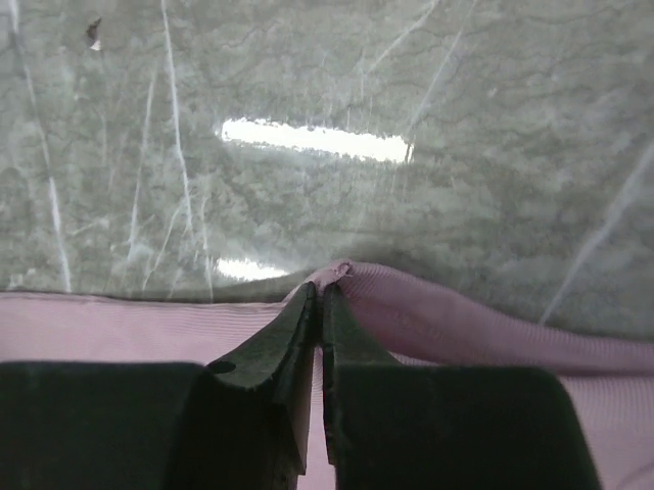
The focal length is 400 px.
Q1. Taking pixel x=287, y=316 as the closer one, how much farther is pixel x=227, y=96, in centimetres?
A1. roughly 7.2 cm

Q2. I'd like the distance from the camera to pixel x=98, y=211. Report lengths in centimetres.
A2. roughly 22.3 cm

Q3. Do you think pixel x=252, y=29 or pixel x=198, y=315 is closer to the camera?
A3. pixel x=252, y=29

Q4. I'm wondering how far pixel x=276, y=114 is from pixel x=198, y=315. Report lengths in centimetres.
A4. roughly 11.2 cm

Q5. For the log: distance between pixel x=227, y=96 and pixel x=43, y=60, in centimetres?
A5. roughly 11.8 cm

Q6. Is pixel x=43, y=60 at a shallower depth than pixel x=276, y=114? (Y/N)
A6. N

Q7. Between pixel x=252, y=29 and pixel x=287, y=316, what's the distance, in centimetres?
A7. roughly 12.7 cm

